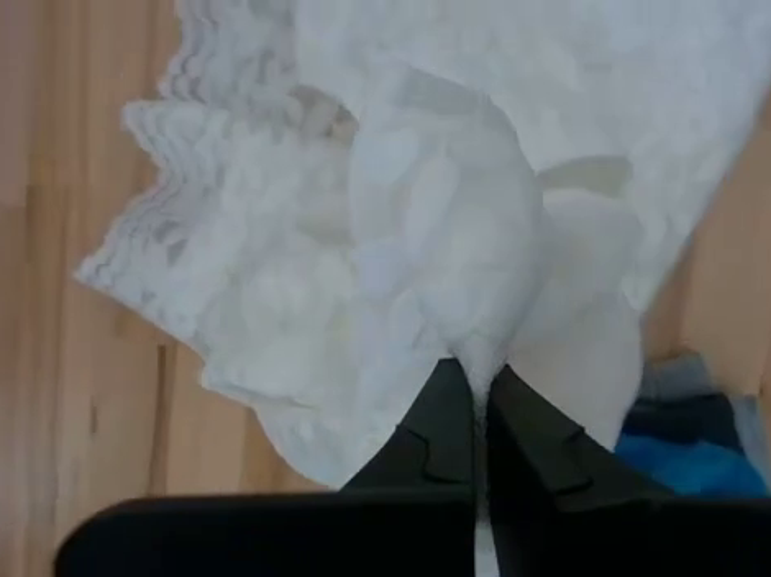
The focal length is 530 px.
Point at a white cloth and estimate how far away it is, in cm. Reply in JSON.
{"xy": [327, 227], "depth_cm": 27.7}
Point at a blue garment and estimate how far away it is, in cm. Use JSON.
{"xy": [702, 467], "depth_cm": 23.3}
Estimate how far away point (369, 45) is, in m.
0.276
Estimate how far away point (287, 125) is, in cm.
28.1
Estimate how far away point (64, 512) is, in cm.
31.8
